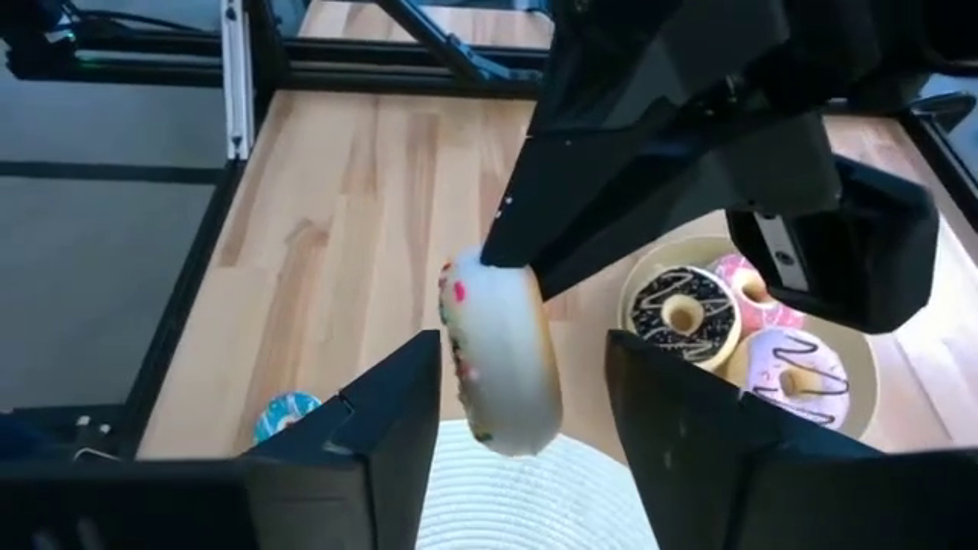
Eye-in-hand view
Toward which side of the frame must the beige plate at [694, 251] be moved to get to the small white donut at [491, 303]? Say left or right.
Left
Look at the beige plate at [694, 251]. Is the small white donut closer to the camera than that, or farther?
Closer
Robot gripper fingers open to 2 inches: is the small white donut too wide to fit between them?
No
